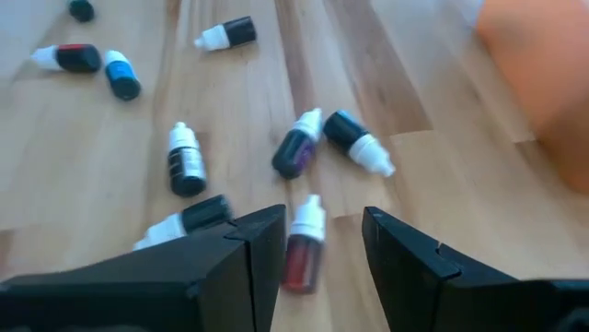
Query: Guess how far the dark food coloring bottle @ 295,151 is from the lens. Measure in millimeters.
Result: 167
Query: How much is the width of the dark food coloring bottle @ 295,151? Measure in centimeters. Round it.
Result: 2
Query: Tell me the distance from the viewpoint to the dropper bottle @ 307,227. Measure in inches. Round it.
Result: 6
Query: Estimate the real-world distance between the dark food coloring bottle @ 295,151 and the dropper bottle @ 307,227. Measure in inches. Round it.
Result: 2
